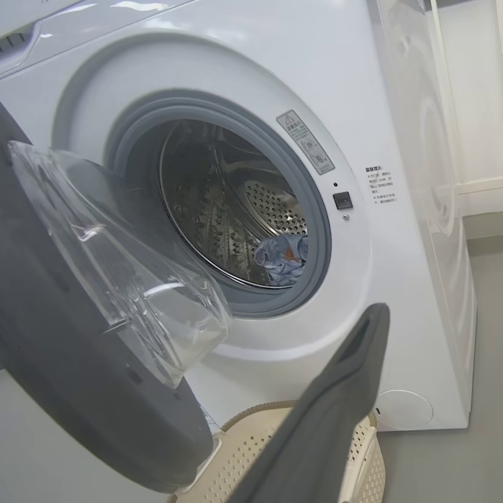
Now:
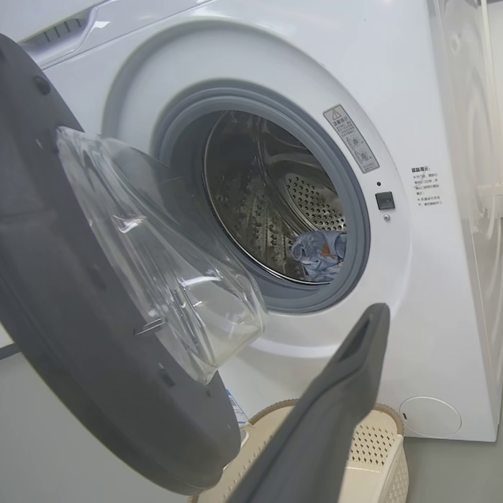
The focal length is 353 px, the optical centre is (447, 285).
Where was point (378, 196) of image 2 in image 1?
[336, 196]
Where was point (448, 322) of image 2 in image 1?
[412, 314]
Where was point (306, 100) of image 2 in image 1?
[259, 106]
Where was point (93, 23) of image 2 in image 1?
[38, 37]
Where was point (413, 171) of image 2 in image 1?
[367, 171]
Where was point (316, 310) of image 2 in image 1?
[282, 313]
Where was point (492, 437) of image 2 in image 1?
[463, 425]
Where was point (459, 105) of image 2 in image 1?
[408, 107]
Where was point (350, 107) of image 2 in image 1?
[302, 112]
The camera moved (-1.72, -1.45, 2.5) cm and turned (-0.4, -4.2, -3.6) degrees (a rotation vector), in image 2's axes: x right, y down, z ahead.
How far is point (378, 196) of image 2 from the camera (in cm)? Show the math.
Match in image 1: (336, 196)
Lens distortion: small
Without the rotation = (336, 196) rotated by (0.4, 4.2, 3.6) degrees = (369, 189)
Shift in x = 369 − 378 = -9 px, too small to triangulate
Depth by eye ≈ 44.6 cm
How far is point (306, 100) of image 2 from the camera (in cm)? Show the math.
Match in image 1: (259, 106)
Lens distortion: small
Without the rotation = (259, 106) rotated by (0.4, 4.2, 3.6) degrees = (302, 99)
Shift in x = 302 − 306 = -4 px, too small to triangulate
Depth by eye ≈ 40.7 cm
